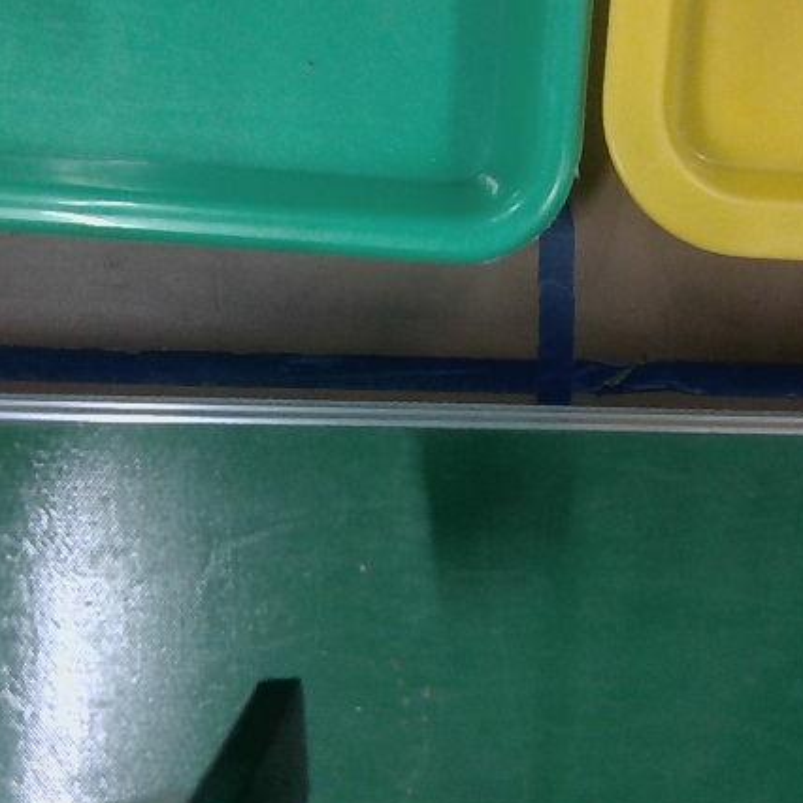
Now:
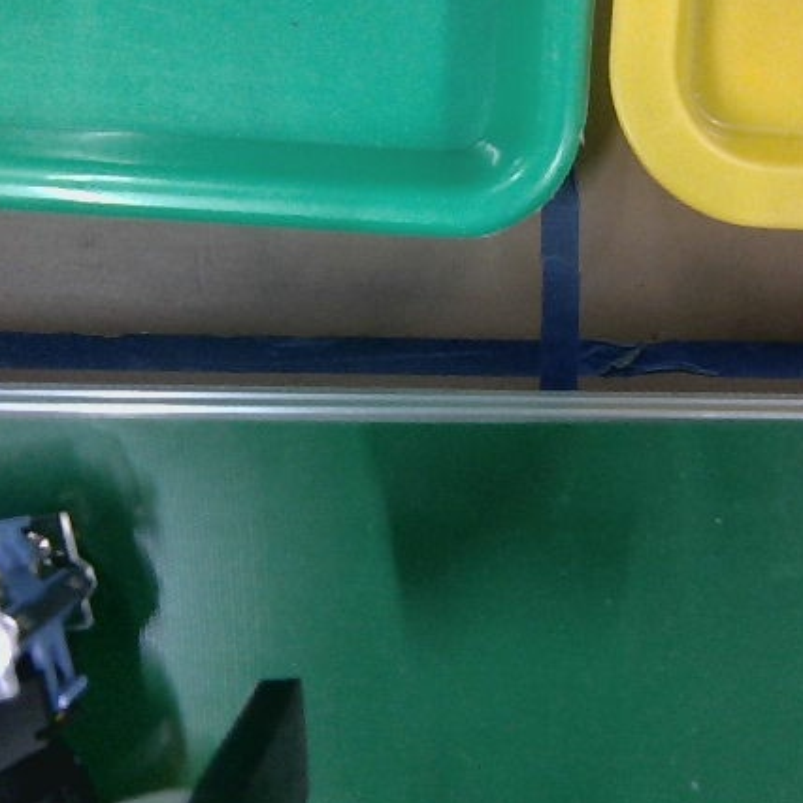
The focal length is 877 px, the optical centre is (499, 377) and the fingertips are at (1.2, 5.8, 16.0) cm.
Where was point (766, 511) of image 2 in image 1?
[757, 520]
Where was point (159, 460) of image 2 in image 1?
[187, 466]
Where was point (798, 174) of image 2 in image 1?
[779, 208]
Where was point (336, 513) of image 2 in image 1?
[357, 515]
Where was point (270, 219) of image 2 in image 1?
[284, 244]
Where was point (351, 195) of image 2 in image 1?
[361, 222]
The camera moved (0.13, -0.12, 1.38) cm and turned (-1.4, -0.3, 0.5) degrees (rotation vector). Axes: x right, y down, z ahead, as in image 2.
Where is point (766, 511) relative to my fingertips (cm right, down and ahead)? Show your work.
Same point in image 1: (757, 520)
Lens distortion: small, but the parallax is too slight for a reliable depth
Depth by eye ≈ 17.1 cm
Right of the camera = (x - centre x) * depth / focal length = (766 - 499) * 17.1 / 877 = 5.2 cm
Down from the camera = (y - centre y) * depth / focal length = (511 - 377) * 17.1 / 877 = 2.6 cm
From the fingertips = (right, down, depth) - fingertips = (5.2, 2.6, 17.1) - (1.2, 5.8, 16.0) = (4.0, -3.2, 1.1) cm
Between the fingers? no
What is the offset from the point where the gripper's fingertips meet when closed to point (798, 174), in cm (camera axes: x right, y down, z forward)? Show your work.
Same point in image 1: (779, 208)
Lens distortion: small
Corrected for the turn = (779, 208) rotated by (1.4, 0.3, -0.5) degrees = (784, 183)
Shift in x = 784 - 798 = -14 px
Pixels from centre = 784 - 499 = 285 px
Depth = (focal length * move right - pixels from centre * move ahead) / shift = (877 * 0.13 - 285 * 1.38) / (-14) = (114.01 - 393.3) / (-14) = -279.29 / (-14) = 19.9 cm
Right of the camera = (x - centre x) * depth / focal length = (798 - 499) * 19.9 / 877 = 6.8 cm
Down from the camera = (y - centre y) * depth / focal length = (174 - 377) * 19.9 / 877 = -4.6 cm
From the fingertips = (right, down, depth) - fingertips = (6.8, -4.6, 19.9) - (1.2, 5.8, 16.0) = (5.6, -10.4, 3.9) cm
Between the fingers? no
